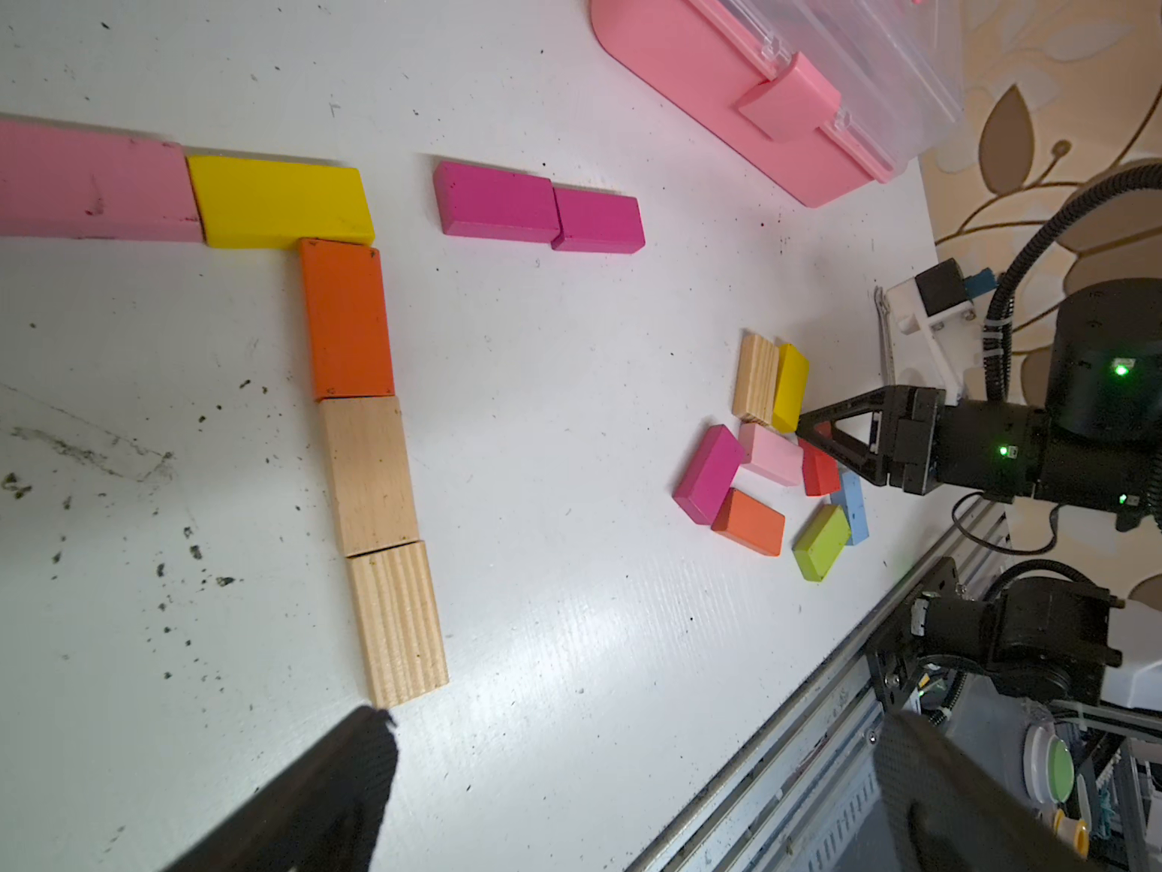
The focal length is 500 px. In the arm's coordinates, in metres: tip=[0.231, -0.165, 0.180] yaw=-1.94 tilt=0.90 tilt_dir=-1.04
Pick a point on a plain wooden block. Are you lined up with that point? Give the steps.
Plain wooden block: at (373, 502)
Going straight down, the gripper lands at: (414, 634)
Gap right in the picture ≈ -0.021 m
Gap up in the picture ≈ 0.051 m
Picture right, in the arm's axes = (cos(yaw), sin(yaw)) = (cos(-1.94), sin(-1.94)) = (-0.361, -0.933)
Picture up, in the arm's axes = (-sin(yaw), cos(yaw)) = (0.933, -0.361)
Move = gap right · picture right + gap up · picture up = -0.021 · (-0.361, -0.933) + 0.051 · (0.933, -0.361) = (0.055, 0.001) m
New position = tip + move = (0.231, -0.165) + (0.055, 0.001) = (0.286, -0.164) m
Distance to move = √(0.055² + 0.001²) = 0.055 m
Lined up (within 0.02 m)? 0.055 ≥ 0.02, so no
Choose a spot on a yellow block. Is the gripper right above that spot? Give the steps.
Yellow block: at (268, 204)
Going straight down, the gripper lands at: (414, 634)
Gap right in the picture ≈ -0.068 m
Gap up in the picture ≈ 0.155 m
Picture right, in the arm's axes = (cos(yaw), sin(yaw)) = (cos(-1.94), sin(-1.94)) = (-0.361, -0.933)
Picture up, in the arm's axes = (-sin(yaw), cos(yaw)) = (0.933, -0.361)
Move = gap right · picture right + gap up · picture up = -0.068 · (-0.361, -0.933) + 0.155 · (0.933, -0.361) = (0.169, 0.007) m
New position = tip + move = (0.231, -0.165) + (0.169, 0.007) = (0.400, -0.158) m
Distance to move = √(0.169² + 0.007²) = 0.169 m
Lined up (within 0.02 m)? 0.169 ≥ 0.02, so no
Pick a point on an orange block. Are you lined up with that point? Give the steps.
Orange block: at (348, 333)
Going straight down, the gripper lands at: (414, 634)
Gap right in the picture ≈ -0.037 m
Gap up in the picture ≈ 0.114 m
Picture right, in the arm's axes = (cos(yaw), sin(yaw)) = (cos(-1.94), sin(-1.94)) = (-0.361, -0.933)
Picture up, in the arm's axes = (-sin(yaw), cos(yaw)) = (0.933, -0.361)
Move = gap right · picture right + gap up · picture up = -0.037 · (-0.361, -0.933) + 0.114 · (0.933, -0.361) = (0.120, -0.007) m
New position = tip + move = (0.231, -0.165) + (0.120, -0.007) = (0.351, -0.172) m
Distance to move = √(0.120² + (-0.007)²) = 0.120 m
Lined up (within 0.02 m)? 0.120 ≥ 0.02, so no
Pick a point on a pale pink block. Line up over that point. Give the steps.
Pale pink block: at (43, 170)
Going straight down, the gripper lands at: (414, 634)
Gap right in the picture ≈ -0.124 m
Gap up in the picture ≈ 0.142 m
Picture right, in the arm's axes = (cos(yaw), sin(yaw)) = (cos(-1.94), sin(-1.94)) = (-0.361, -0.933)
Picture up, in the arm's axes = (-sin(yaw), cos(yaw)) = (0.933, -0.361)
Move = gap right · picture right + gap up · picture up = -0.124 · (-0.361, -0.933) + 0.142 · (0.933, -0.361) = (0.177, 0.064) m
New position = tip + move = (0.231, -0.165) + (0.177, 0.064) = (0.408, -0.101) m
Distance to move = √(0.177² + 0.064²) = 0.188 m
Lined up before the move (within 0.02 m)? 0.188 ≥ 0.02, so no
